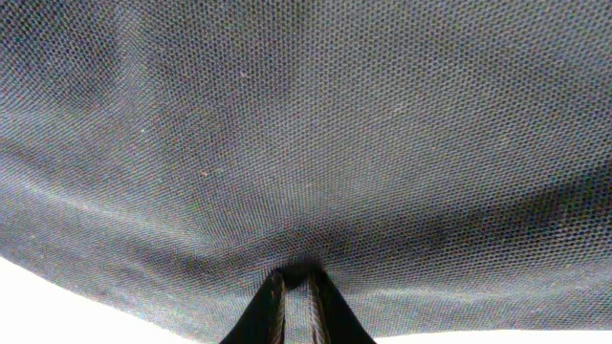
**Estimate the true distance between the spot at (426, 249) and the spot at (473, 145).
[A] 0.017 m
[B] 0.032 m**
[B]

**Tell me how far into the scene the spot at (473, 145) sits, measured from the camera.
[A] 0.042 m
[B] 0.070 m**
[B]

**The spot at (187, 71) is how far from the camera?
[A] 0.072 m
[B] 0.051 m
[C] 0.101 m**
[A]

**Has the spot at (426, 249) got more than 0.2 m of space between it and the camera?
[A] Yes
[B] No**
[B]

